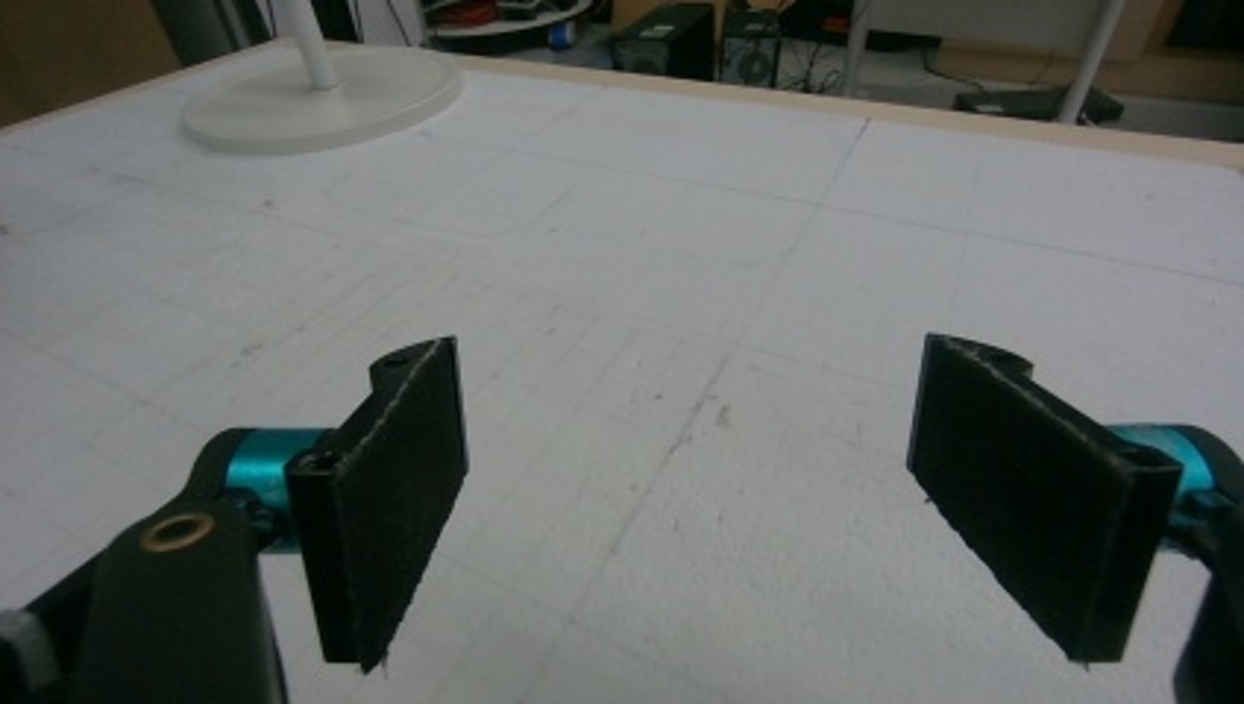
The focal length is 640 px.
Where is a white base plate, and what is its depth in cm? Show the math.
Location: (262, 112)
Opposite edges: (190, 130), (459, 71)
Apparent size = sqrt((459 - 190)^2 + (130 - 71)^2) = 275 px
Actual size ≈ 19.8 cm
Depth = focal length * actual size / apparent size = 640 * 19.8 / 275 = 46.1 cm
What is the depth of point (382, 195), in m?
0.38
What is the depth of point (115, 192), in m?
0.40
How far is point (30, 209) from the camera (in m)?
0.39
